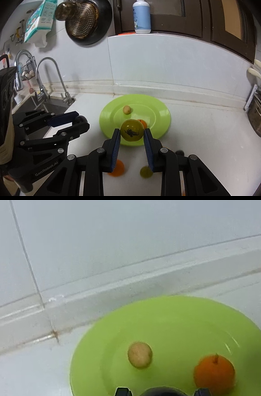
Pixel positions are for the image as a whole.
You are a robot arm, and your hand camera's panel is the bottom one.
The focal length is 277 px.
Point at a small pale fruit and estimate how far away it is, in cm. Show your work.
Location: (140, 355)
Opposite edges: (139, 341), (139, 369)
Size in the image = 369 - 341 = 28 px
Actual size ≈ 2.9 cm
Depth = focal length * actual size / size in the image = 277 * 2.9 / 28 = 28.7 cm
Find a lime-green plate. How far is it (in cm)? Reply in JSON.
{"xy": [238, 331], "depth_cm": 31.7}
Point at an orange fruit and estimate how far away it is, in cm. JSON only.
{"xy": [214, 373], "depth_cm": 24.7}
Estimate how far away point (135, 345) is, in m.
0.29
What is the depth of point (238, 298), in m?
0.39
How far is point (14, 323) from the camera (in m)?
0.33
